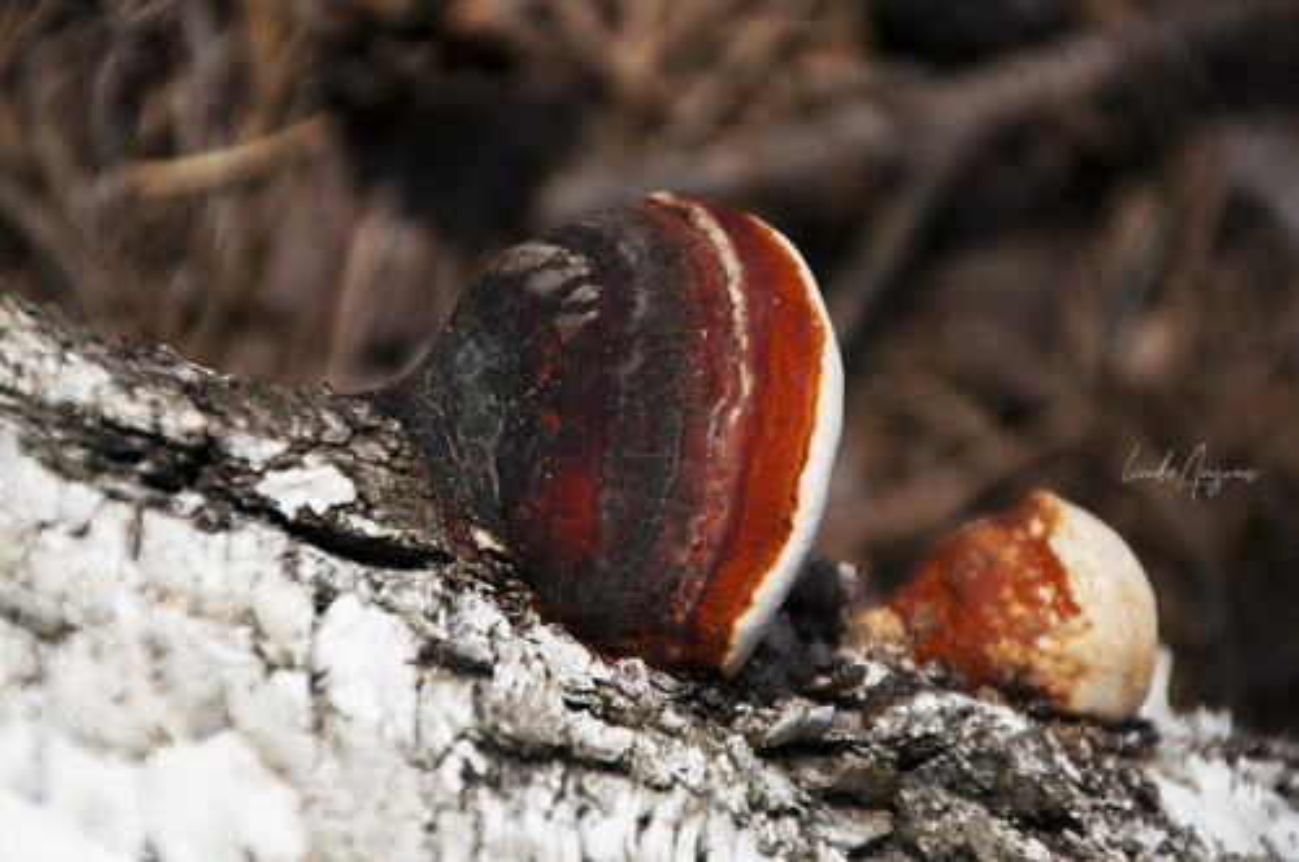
Query: What's the range from the camera to the point at x=513, y=427?
Result: 0.338 m
Query: Compute the depth of the point at x=445, y=655 in camera coordinates.
Result: 0.336 m
Query: Please verify whether the lens is less than 0.1 m from the red-brown fungus cap at x=637, y=427.
Result: No
Query: How far is it from the point at x=445, y=655 over to the red-brown fungus cap at x=637, y=427?
Result: 0.060 m
Query: Check: the point at x=113, y=543 nearer than 0.2 m to camera?
Result: No
Query: How far away does the point at x=268, y=637 sit from the point where this was shot?
Result: 0.331 m
Query: How distant is the point at x=113, y=543 from the point at x=268, y=637?
Result: 0.035 m
